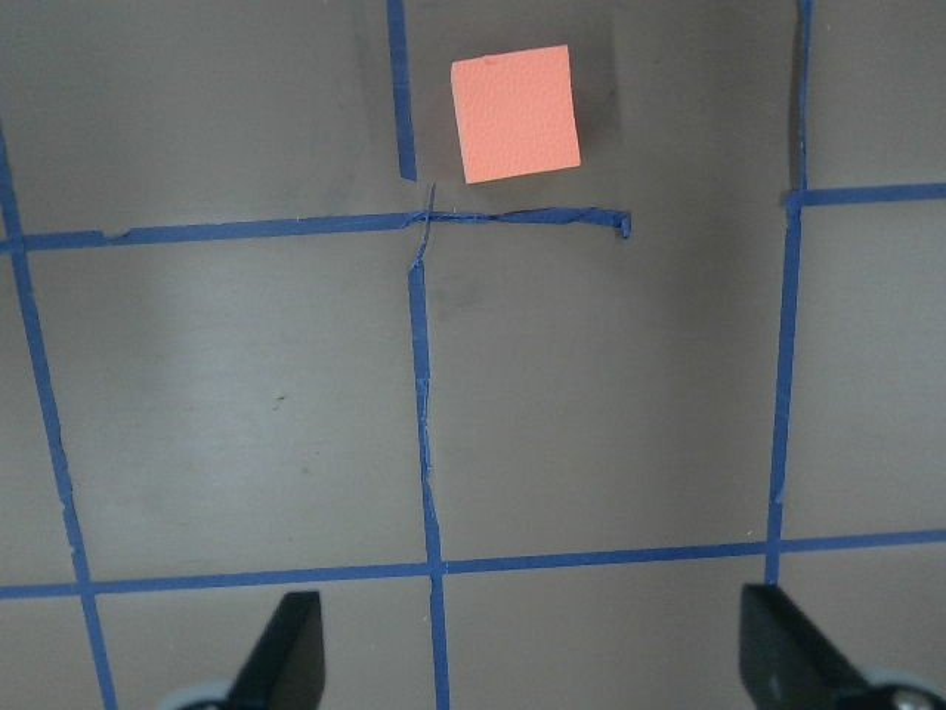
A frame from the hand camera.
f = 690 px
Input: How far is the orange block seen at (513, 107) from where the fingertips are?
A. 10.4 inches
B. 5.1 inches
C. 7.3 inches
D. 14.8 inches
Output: A
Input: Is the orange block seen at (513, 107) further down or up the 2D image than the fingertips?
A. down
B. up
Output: B
